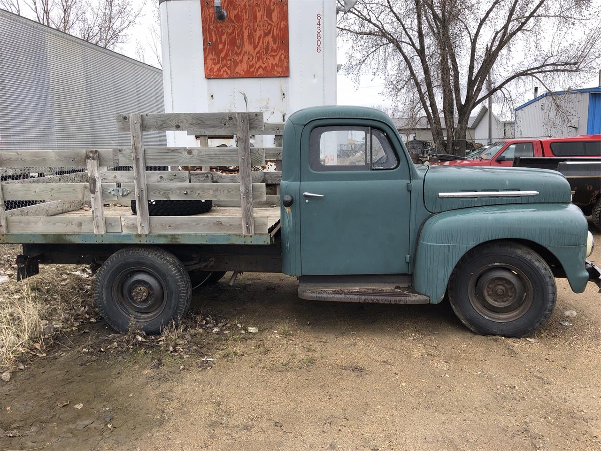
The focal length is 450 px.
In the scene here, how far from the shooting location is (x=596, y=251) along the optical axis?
7363 millimetres

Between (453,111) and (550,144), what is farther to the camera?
(453,111)

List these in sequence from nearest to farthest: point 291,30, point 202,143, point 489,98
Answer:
point 202,143
point 291,30
point 489,98

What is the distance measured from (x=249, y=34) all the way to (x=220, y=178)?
311 cm

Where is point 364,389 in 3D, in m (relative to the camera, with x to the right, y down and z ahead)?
(0.46, 1.18, 3.24)

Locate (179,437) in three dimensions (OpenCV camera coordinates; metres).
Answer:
(-0.74, 1.29, 2.73)

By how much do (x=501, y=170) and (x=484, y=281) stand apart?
3.50 feet

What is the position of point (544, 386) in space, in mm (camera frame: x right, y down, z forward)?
(1766, 1162, 3236)

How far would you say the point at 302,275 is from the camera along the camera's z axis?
4.11 metres

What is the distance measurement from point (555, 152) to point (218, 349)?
31.8 ft

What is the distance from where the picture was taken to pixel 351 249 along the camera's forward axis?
13.1 ft

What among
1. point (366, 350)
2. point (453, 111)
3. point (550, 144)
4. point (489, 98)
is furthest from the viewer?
point (489, 98)

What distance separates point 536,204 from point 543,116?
23.0 m

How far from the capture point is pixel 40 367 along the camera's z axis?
11.9 feet

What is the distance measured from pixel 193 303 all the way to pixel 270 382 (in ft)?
6.36

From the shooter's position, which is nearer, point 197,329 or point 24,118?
point 197,329

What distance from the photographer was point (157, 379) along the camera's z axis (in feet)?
11.2

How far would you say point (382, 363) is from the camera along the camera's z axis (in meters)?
3.61

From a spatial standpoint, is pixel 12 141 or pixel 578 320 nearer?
pixel 578 320

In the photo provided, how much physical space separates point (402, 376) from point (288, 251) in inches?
55.5

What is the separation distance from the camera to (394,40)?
1691 centimetres

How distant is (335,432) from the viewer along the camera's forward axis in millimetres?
2756

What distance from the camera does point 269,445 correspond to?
265 centimetres
